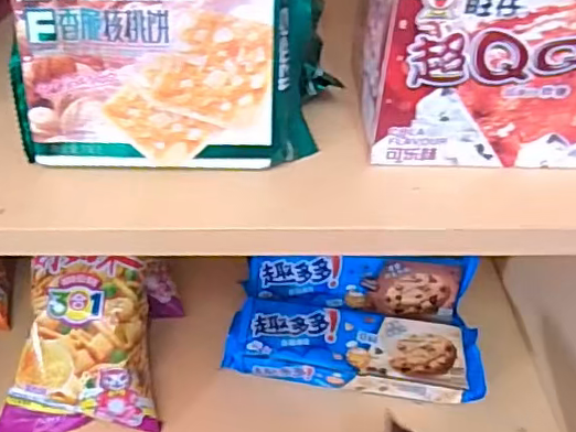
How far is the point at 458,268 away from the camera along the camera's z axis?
2.001 feet

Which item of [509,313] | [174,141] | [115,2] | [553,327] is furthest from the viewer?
[509,313]

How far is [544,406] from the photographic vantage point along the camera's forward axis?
0.573 meters

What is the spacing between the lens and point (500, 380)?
1.988 feet

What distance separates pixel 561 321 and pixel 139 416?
0.372 m

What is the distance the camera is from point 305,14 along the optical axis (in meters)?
0.299

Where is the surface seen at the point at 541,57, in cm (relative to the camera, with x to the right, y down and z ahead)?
(10.9, -6.9, 27.8)

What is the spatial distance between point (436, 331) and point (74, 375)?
328 millimetres

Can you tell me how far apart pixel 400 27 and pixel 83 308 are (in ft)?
1.207

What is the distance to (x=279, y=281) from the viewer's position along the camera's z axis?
0.634 meters

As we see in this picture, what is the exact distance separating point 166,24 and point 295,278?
0.390 meters

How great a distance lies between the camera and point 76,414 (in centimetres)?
52.0

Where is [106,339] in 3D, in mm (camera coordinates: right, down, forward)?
(-154, 104, 510)

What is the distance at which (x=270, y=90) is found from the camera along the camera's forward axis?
0.291m

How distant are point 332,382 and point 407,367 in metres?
0.068

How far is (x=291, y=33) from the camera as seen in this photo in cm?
29.4

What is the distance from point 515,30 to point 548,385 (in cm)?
41.4

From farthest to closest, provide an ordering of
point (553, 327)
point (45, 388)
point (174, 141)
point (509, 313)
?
point (509, 313), point (553, 327), point (45, 388), point (174, 141)

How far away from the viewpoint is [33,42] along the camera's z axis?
0.278m

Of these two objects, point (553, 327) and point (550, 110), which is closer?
point (550, 110)

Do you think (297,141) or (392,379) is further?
(392,379)

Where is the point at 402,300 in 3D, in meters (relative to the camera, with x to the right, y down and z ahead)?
(0.111, 0.083, 0.629)

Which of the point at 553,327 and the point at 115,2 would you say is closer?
the point at 115,2
